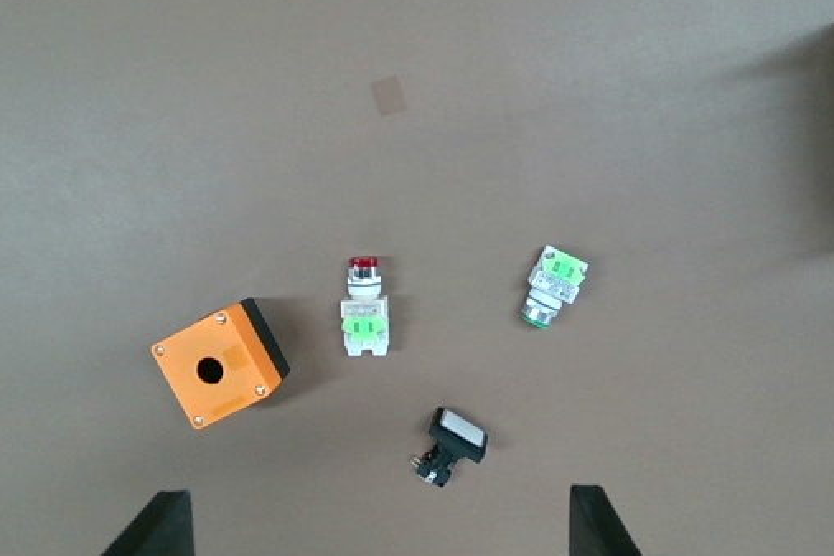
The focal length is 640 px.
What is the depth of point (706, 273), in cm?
53.7
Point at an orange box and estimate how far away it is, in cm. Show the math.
Position in the image: (224, 362)
Edges: (173, 390), (272, 338)
Apparent size = √((272 - 173)² + (390 - 338)²) = 112 px
Actual size ≈ 8.8 cm
Distance = focal length × actual size / apparent size = 640 × 8.8 / 112 = 50.3 cm
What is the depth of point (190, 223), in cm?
55.6
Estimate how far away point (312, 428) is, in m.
0.572
